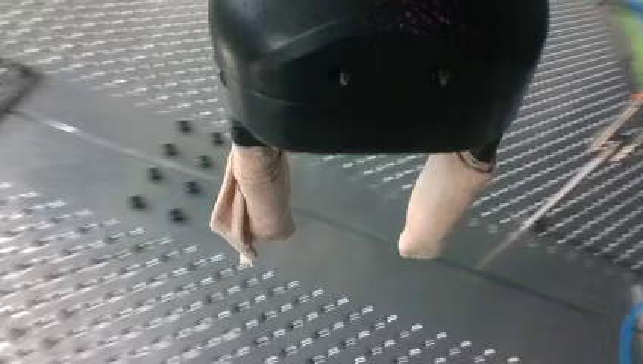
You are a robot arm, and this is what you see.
Input: Please tell me the depth of the surface at <531, 264> as seen from the camera. I need it in millimeters. Tell me briefly.
Output: It's about 424 mm away.
Input: which of the surface at <170, 252> and the surface at <516, 156> does the camera see from farther away
Tell me briefly.
Output: The more distant is the surface at <516, 156>.
Input: How far do you reckon the surface at <587, 185> is from the surface at <35, 126>? I need it in millimeters. Tell me briefly.
Output: 544 mm
Input: Depth reading at the surface at <542, 129>? I need it in millimeters. Tell me briefly.
Output: Close to 556 mm.
